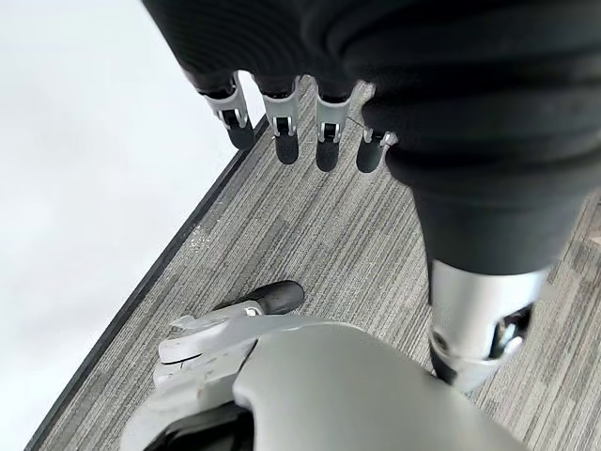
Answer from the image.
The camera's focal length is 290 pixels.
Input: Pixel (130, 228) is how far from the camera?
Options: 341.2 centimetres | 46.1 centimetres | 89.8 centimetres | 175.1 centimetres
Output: 46.1 centimetres
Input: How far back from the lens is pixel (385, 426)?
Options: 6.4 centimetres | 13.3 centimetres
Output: 6.4 centimetres
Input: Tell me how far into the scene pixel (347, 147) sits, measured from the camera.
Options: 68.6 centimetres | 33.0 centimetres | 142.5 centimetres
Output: 68.6 centimetres
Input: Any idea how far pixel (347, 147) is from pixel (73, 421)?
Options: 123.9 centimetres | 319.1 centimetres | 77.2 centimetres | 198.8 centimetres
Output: 77.2 centimetres
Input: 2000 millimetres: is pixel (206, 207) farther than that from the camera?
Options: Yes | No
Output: No
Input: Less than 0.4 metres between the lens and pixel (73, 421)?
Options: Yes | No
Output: No
